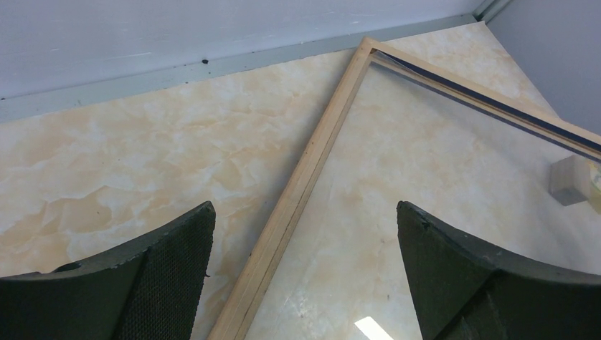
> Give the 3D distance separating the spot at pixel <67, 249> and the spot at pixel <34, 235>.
about 2.1 cm
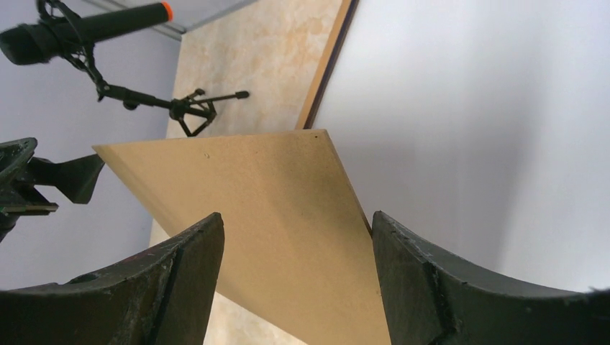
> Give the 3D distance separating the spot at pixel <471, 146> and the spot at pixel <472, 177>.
about 2.8 cm
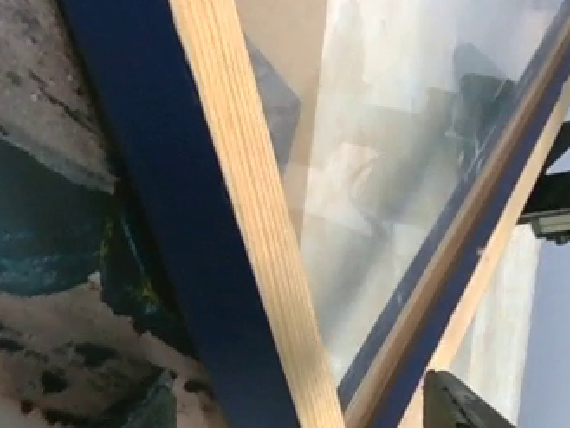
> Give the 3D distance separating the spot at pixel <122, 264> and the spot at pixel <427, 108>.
about 17.0 cm
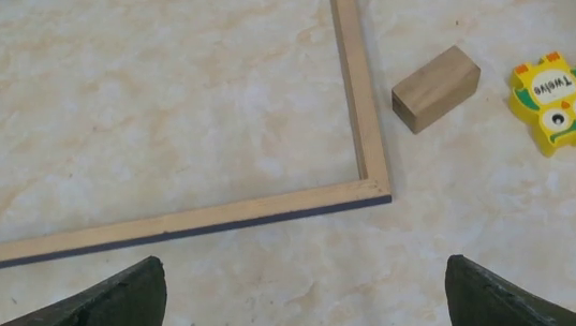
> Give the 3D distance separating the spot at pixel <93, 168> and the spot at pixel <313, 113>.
about 19.6 cm
